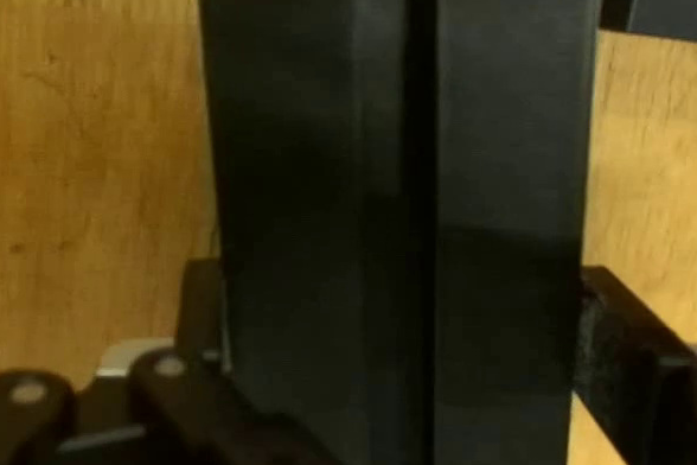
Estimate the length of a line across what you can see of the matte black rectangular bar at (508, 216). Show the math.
Real size ~ 2.5 cm
Opposite edges: (436, 216), (582, 217)
Apparent size = sqrt((582 - 436)**2 + (217 - 216)**2) = 146 px
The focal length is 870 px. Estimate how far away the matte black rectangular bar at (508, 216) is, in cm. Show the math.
Distance from the camera = focal length * real size / apparent size = 870 * 2.5 / 146 = 14.9 cm
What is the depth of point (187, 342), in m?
0.130
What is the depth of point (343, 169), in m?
0.152
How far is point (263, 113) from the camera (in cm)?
14.9
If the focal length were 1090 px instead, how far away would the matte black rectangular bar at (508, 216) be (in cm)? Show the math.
Distance from the camera = focal length * real size / apparent size = 1090 * 2.5 / 146 = 18.7 cm
